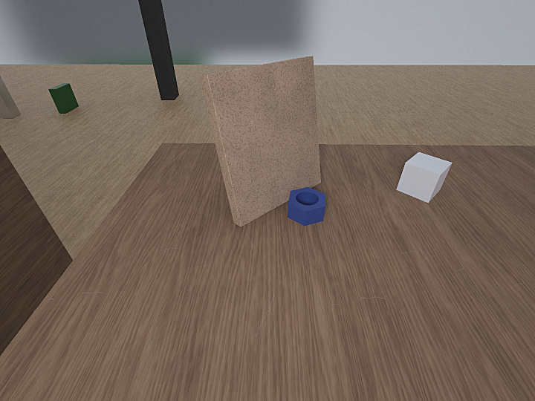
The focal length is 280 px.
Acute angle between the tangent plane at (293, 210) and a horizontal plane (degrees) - 90 degrees
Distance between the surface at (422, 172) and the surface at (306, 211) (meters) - 0.15 m
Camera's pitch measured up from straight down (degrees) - 53 degrees
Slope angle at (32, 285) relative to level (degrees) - 90 degrees
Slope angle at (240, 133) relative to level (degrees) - 78 degrees
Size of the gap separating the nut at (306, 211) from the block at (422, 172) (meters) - 0.10 m
